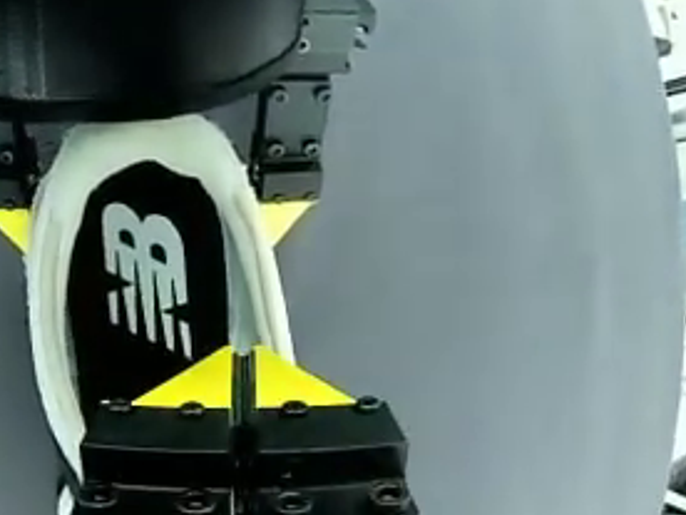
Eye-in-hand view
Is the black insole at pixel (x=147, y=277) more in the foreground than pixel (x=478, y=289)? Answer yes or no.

Yes.

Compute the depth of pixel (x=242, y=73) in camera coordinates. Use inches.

That's 2.8 in.

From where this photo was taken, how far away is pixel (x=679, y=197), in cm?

The depth is 38.4 cm.

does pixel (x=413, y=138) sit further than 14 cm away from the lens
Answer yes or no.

Yes.

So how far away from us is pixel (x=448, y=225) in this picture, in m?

It's about 0.279 m away.

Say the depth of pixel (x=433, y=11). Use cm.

Estimated at 27.2 cm.

